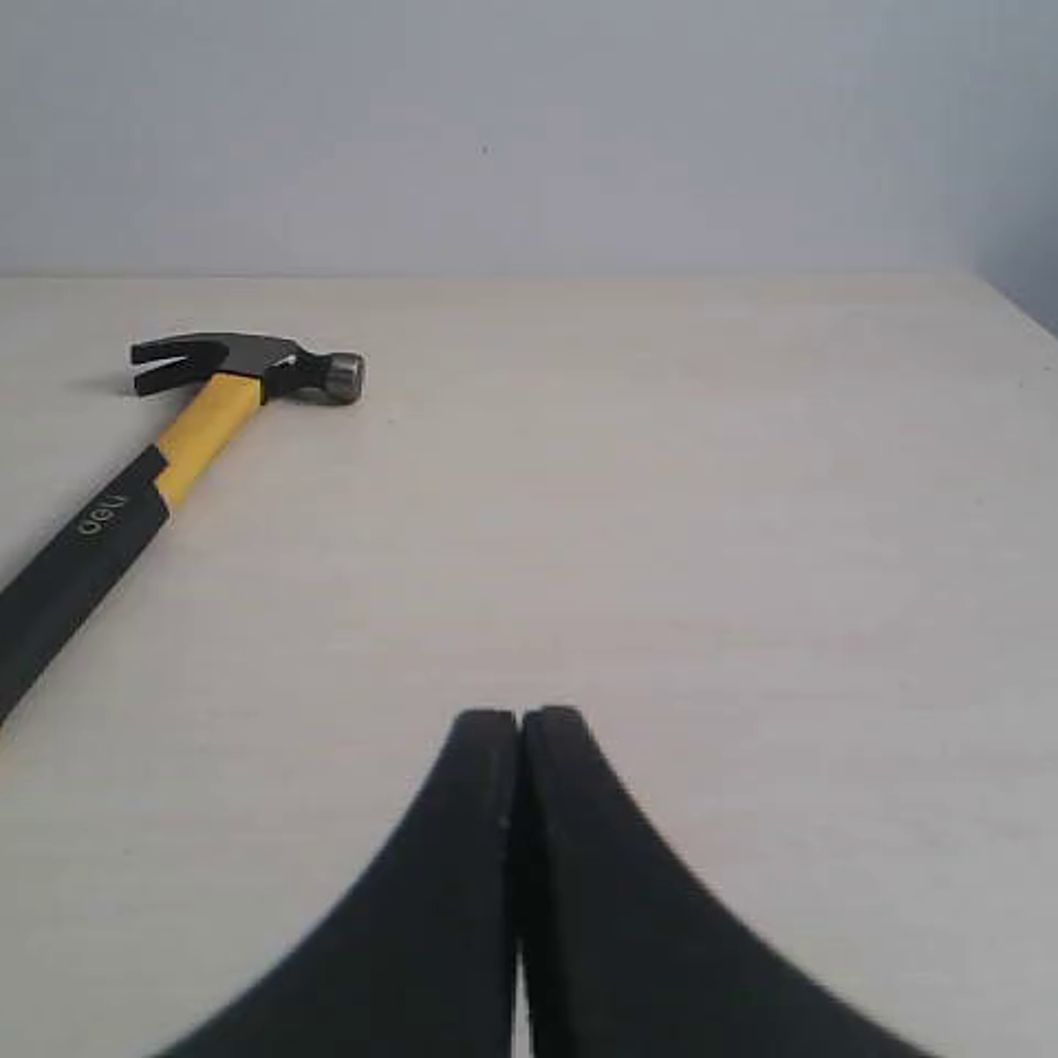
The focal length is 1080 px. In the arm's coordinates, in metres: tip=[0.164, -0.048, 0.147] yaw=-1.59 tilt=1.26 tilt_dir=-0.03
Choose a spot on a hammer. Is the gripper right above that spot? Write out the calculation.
Hammer: at (95, 554)
Where the gripper would land: below the image
Gap right in the image ≈ -0.138 m
Gap up in the image ≈ 0.221 m
Image right, in the arm's axes = (cos(yaw), sin(yaw)) = (cos(-1.59), sin(-1.59)) = (-0.019, -1.000)
Image up, in the arm's axes = (-sin(yaw), cos(yaw)) = (1.000, -0.019)
Move = gap right × image right + gap up × image up = -0.138 × (-0.019, -1.000) + 0.221 × (1.000, -0.019) = (0.224, 0.134) m
New position = tip + move = (0.164, -0.048) + (0.224, 0.134) = (0.388, 0.086) m
Length of the move = √(0.224² + 0.134²) = 0.261 m
Lined up (within 0.02 m)? 0.261 ≥ 0.02, so no
